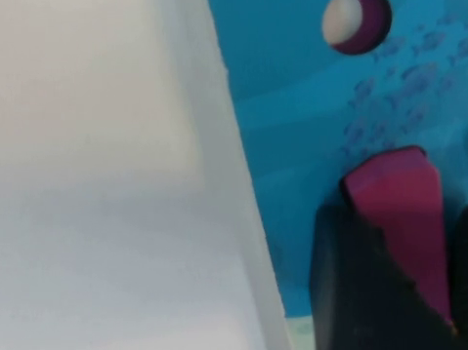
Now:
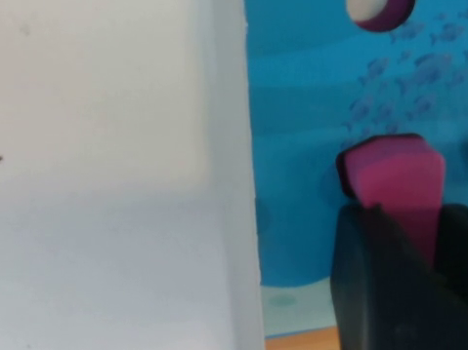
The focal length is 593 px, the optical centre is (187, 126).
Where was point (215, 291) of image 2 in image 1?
[211, 245]
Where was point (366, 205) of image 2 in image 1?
moved
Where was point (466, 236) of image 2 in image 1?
on the gripper
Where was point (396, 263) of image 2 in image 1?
on the gripper
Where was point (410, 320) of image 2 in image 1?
on the gripper
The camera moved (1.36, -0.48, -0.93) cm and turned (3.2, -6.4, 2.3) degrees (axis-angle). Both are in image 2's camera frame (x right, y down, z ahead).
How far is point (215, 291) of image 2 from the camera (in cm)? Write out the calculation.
Same point in image 1: (211, 245)
Lens distortion: small
With the camera's turn undone = (211, 245) rotated by (-3.2, 6.4, -2.3) degrees = (284, 279)
Disparity in x = 284 - 215 = 69 px
Pixels from centre = 284 - 187 = 97 px
Depth = (focal length * move right - pixels from centre * move ahead) / disparity = (593 * 1.36 - 97 * (-0.93)) / 69 = (806.48 - (-90.21)) / 69 = 896.69 / 69 = 13.0 cm
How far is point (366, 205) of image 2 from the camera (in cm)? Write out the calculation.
Same point in image 1: it moved, so can't triangulate
Depth: about 10.9 cm
